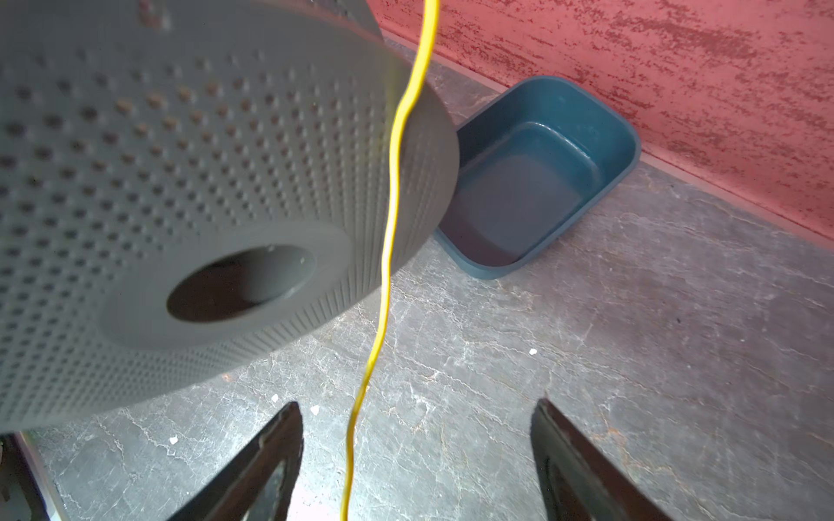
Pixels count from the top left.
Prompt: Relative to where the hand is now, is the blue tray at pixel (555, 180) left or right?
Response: From the hand's current position, the blue tray at pixel (555, 180) is to the right.

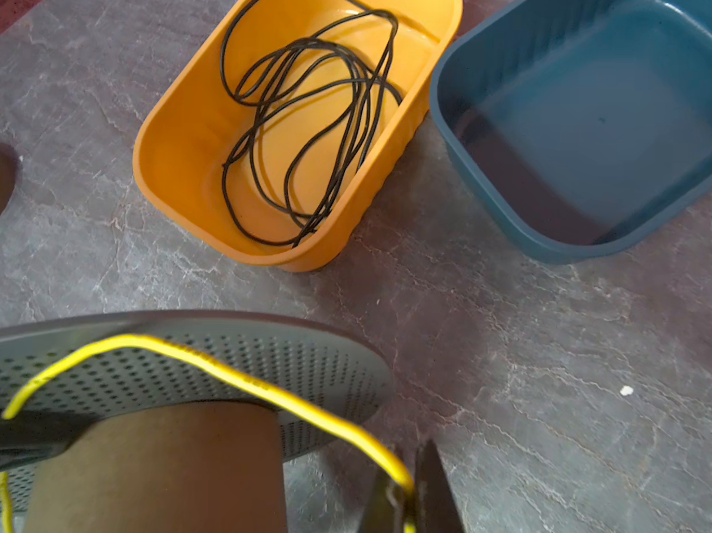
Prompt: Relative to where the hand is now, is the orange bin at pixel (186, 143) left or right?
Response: From the hand's current position, the orange bin at pixel (186, 143) is to the left.

